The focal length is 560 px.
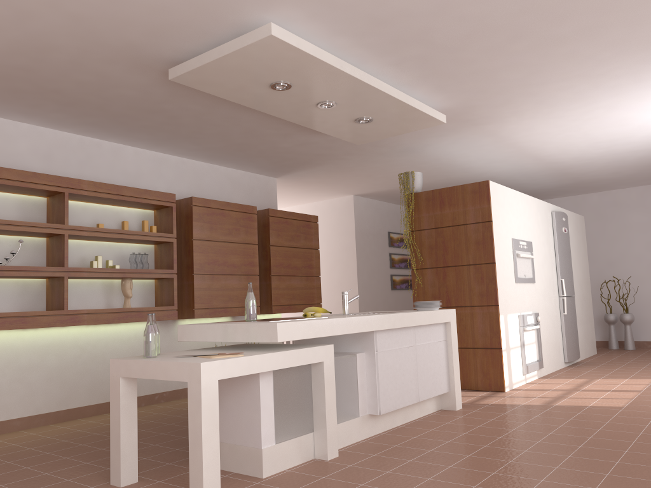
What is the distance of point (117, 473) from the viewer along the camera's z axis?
2.90 m

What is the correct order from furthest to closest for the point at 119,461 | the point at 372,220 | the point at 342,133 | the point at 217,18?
the point at 372,220, the point at 342,133, the point at 217,18, the point at 119,461

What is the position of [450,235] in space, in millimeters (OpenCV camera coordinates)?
(1247, -86, 5629)

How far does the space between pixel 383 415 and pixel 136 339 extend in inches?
104

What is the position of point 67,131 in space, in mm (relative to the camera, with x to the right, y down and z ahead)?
(-2276, -994, 4965)

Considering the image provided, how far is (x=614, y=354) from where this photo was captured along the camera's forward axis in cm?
795

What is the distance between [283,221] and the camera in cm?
662

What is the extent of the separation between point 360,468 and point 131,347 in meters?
3.04

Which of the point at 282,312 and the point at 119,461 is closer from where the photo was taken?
the point at 119,461

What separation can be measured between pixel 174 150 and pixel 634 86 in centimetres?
419

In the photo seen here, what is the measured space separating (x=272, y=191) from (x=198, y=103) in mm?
2679

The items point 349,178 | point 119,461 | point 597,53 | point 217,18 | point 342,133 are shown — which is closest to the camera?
point 119,461

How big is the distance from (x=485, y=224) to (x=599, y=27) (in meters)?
2.27

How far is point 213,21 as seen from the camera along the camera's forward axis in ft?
10.5

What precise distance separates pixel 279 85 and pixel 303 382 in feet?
6.45

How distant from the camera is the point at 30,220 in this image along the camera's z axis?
15.1 ft

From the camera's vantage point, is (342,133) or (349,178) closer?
(342,133)

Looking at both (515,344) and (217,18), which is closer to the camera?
(217,18)

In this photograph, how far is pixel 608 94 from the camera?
4.64m

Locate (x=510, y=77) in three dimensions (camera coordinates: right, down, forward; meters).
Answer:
(1.38, -1.24, 4.20)

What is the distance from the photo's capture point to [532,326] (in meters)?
5.97

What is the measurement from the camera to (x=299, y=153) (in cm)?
603

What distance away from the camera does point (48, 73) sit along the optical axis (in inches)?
148
